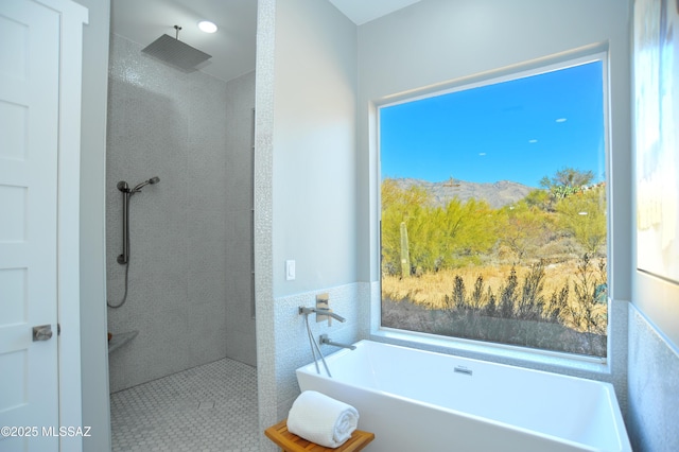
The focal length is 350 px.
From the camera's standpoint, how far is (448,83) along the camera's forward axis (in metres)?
2.59

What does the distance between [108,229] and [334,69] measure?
7.66 feet

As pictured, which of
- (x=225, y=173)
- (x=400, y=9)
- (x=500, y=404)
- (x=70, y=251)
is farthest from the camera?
(x=225, y=173)

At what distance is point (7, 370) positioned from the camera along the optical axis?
5.14ft

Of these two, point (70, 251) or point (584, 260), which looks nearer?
point (70, 251)

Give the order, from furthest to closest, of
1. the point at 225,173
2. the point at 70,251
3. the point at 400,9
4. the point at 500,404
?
the point at 225,173, the point at 400,9, the point at 500,404, the point at 70,251

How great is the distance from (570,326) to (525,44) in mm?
1814

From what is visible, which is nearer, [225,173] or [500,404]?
[500,404]

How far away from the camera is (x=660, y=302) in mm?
1148

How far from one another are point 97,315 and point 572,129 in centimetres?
297

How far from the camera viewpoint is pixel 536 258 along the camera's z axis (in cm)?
235

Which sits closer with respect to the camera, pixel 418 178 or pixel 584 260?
pixel 584 260

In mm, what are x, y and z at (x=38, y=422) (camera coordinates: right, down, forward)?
(-1389, 909, 1636)

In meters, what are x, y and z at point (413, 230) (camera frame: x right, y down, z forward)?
(0.59, 0.04, 2.85)

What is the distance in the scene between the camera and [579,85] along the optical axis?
2223 mm

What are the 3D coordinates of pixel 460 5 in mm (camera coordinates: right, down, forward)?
(852, -1544, 2484)

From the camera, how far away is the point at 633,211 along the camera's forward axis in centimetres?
178

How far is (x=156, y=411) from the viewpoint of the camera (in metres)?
2.79

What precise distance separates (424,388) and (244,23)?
3159mm

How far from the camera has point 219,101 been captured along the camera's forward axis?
3.96 m

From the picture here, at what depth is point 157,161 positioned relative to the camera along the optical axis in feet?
11.2

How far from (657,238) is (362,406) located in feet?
4.87

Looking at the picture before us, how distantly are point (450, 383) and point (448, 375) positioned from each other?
0.05 m
